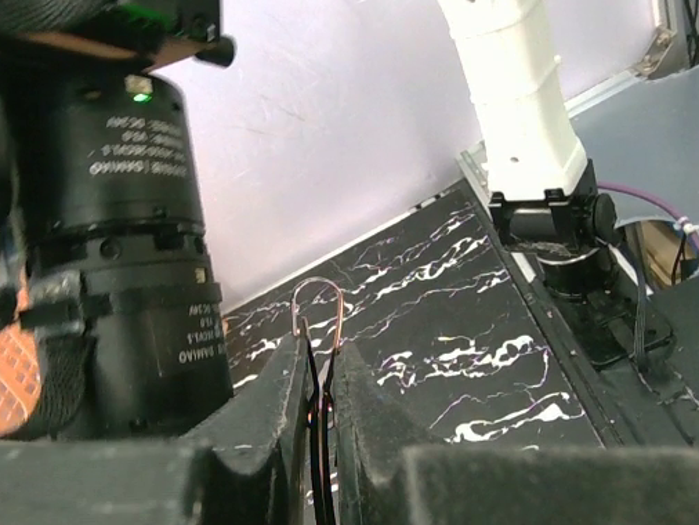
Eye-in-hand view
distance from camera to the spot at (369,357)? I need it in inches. 24 inches
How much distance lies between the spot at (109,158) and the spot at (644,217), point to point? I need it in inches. 21 inches
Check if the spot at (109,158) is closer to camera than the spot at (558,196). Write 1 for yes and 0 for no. 1
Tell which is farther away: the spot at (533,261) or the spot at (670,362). The spot at (533,261)
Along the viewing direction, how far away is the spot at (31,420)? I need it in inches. 5 inches
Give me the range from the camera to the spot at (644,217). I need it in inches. 22 inches
